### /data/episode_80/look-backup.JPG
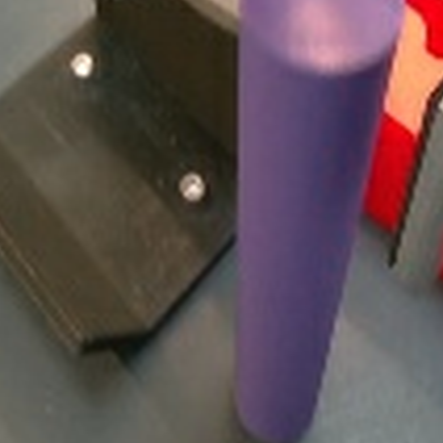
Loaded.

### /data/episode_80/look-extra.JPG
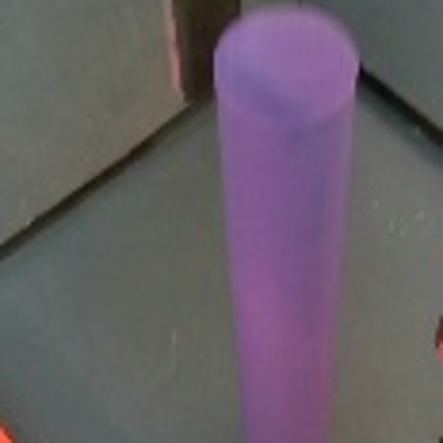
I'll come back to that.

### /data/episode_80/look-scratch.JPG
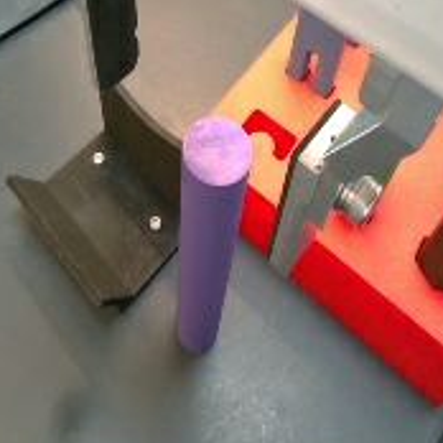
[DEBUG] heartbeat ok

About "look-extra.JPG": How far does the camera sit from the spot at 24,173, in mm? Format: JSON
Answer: {"estimate_mm": 318}
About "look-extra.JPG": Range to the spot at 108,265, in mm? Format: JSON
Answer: {"estimate_mm": 309}
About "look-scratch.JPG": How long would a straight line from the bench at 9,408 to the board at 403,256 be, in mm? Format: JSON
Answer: {"estimate_mm": 287}
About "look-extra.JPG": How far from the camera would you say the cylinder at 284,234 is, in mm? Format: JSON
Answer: {"estimate_mm": 143}
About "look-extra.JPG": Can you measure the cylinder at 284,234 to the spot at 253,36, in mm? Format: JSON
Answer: {"estimate_mm": 35}
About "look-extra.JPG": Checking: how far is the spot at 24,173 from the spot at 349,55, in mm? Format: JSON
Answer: {"estimate_mm": 223}
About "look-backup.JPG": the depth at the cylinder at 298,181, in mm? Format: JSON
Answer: {"estimate_mm": 139}
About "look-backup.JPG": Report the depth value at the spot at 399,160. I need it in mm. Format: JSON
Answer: {"estimate_mm": 251}
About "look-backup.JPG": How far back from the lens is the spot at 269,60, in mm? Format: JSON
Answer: {"estimate_mm": 121}
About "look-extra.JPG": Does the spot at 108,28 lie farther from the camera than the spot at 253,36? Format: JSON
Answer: {"estimate": true}
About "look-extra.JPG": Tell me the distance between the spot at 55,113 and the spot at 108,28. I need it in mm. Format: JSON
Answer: {"estimate_mm": 46}
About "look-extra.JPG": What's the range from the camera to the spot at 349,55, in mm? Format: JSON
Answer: {"estimate_mm": 136}
